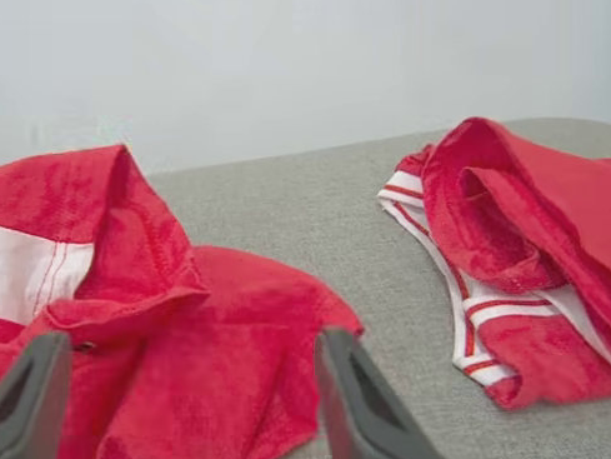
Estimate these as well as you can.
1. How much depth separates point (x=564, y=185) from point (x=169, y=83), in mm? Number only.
345
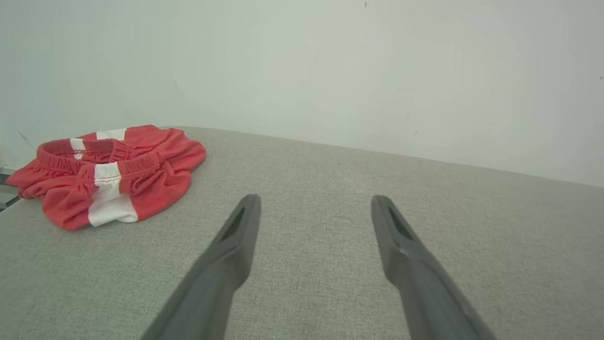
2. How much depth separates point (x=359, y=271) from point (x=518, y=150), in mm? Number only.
439
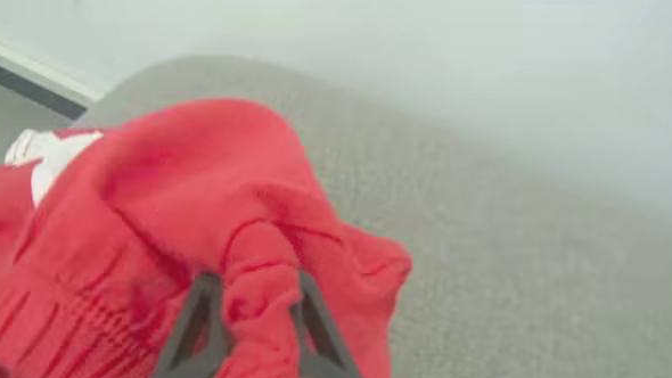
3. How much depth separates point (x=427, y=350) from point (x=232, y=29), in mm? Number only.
279
